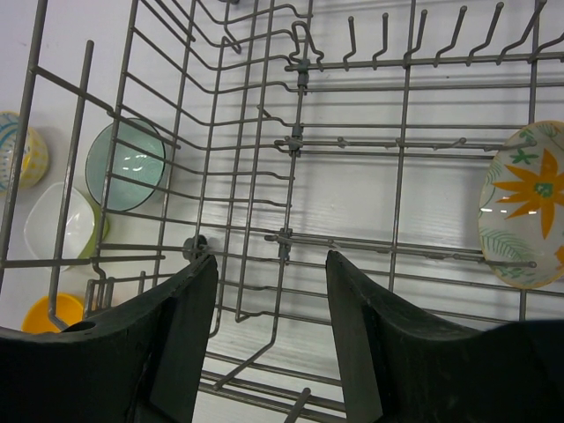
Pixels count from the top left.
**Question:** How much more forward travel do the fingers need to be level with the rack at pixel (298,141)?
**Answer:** 208 millimeters

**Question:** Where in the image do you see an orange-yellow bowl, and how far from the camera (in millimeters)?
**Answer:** (37,319), 421 millimeters

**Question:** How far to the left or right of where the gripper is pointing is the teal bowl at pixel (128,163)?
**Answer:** left: 193 millimeters

